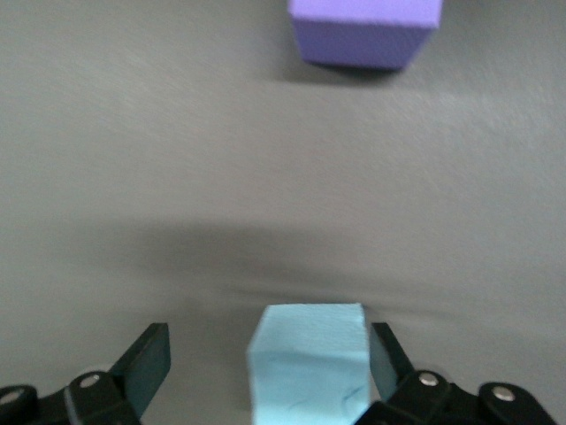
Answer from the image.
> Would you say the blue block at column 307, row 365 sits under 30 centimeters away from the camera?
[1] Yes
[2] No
1
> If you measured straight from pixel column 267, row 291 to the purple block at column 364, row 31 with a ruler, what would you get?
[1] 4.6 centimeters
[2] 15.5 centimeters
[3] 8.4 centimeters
2
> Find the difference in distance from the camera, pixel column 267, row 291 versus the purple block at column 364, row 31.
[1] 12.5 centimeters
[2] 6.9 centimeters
2
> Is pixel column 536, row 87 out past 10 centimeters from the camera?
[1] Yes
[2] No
1
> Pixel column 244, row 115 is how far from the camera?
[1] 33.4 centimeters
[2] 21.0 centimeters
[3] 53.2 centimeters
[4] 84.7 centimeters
2
